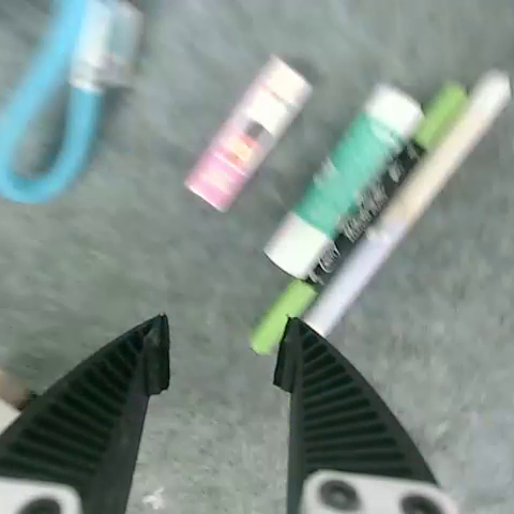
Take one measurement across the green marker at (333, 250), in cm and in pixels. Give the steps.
Real size: about 14.3 cm
Opposite edges: (256, 350), (463, 86)
Apparent size = sqrt((463 - 256)^2 + (350 - 86)^2) = 335 px
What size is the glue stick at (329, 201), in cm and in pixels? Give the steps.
Real size: about 8.1 cm
Opposite edges: (283, 268), (405, 94)
Apparent size = sqrt((405 - 283)^2 + (268 - 94)^2) = 213 px
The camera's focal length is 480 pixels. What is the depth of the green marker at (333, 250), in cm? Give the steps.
Depth = focal length * real size / apparent size = 480 * 14.3 / 335 = 20.5 cm
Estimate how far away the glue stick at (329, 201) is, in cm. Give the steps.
Depth = focal length * real size / apparent size = 480 * 8.1 / 213 = 18.3 cm
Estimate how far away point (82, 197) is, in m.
0.204
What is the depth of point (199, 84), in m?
0.193
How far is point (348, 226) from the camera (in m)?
0.209
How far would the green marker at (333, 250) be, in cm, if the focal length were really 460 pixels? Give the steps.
Depth = focal length * real size / apparent size = 460 * 14.3 / 335 = 19.6 cm
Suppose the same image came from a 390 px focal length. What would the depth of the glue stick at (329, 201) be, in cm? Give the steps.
Depth = focal length * real size / apparent size = 390 * 8.1 / 213 = 14.8 cm
